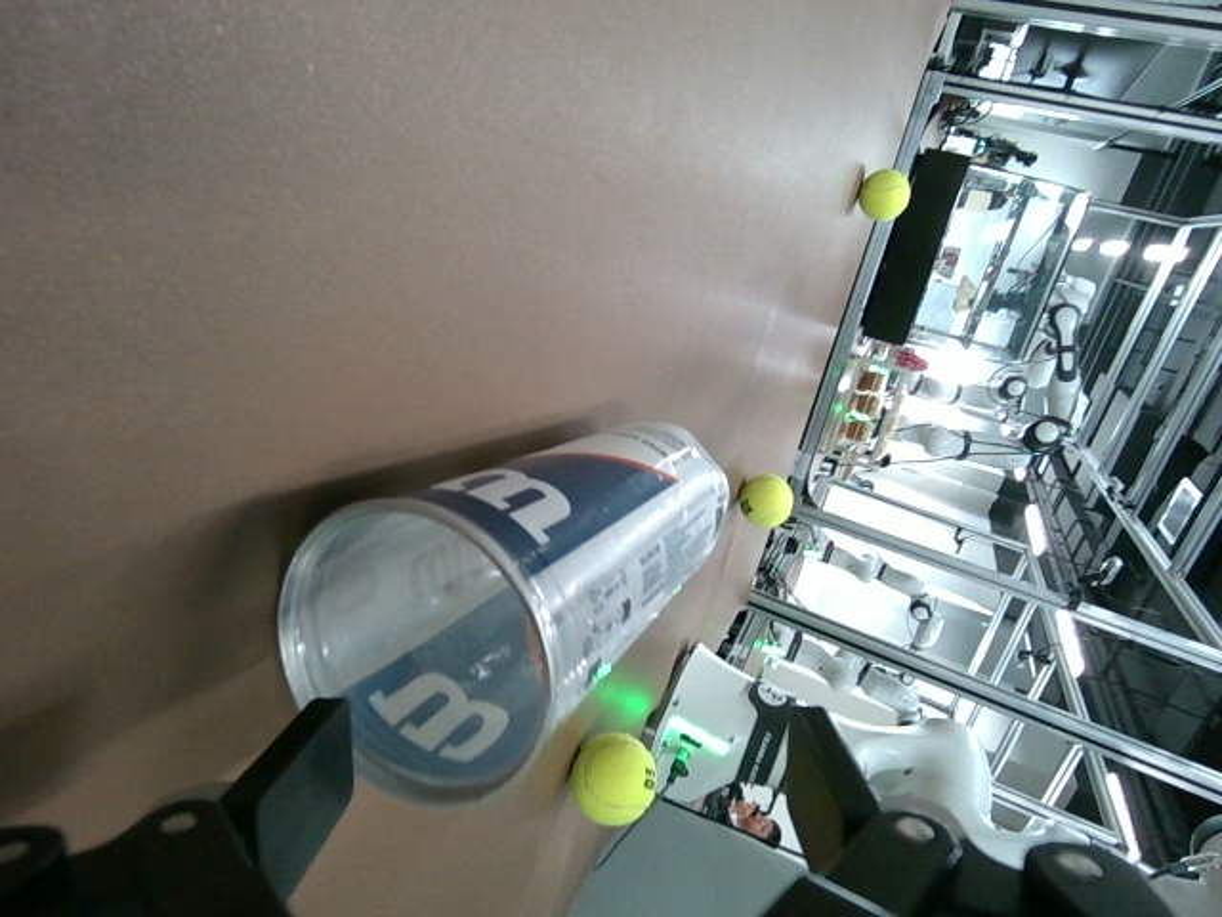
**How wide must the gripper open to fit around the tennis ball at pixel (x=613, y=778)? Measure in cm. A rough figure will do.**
7

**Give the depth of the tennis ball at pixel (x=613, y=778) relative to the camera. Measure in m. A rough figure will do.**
0.55

